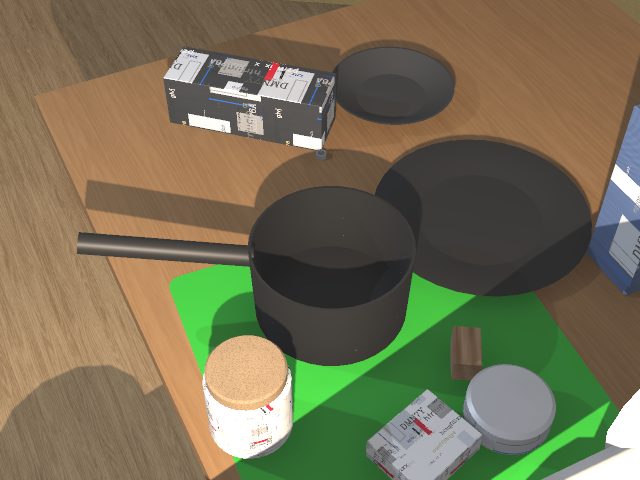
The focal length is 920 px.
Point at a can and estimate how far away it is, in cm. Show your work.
Location: (509, 408)
Endpoints: (465, 396), (552, 421)
Size in the image = sqrt((552 - 465)**2 + (421 - 396)**2) = 91 px
Physical size ~ 8.4 cm
Depth = focal length * physical size / size in the image = 920 * 8.4 / 91 = 84.9 cm
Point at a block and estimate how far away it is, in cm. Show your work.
Location: (465, 352)
Endpoints: (466, 327), (466, 379)
Size in the image = 379 - 327 = 52 px
Physical size ~ 5.3 cm
Depth = focal length * physical size / size in the image = 920 * 5.3 / 52 = 93.8 cm
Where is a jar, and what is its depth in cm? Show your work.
Location: (248, 396)
Endpoints: (245, 335), (250, 458)
Size in the image = sqrt((250 - 245)**2 + (458 - 335)**2) = 123 px
Physical size ~ 11.7 cm
Depth = focal length * physical size / size in the image = 920 * 11.7 / 123 = 87.5 cm
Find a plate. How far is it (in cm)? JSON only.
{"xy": [488, 216], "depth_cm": 108.2}
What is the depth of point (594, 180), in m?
1.130
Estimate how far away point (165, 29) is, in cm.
246.6
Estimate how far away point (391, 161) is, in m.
1.153
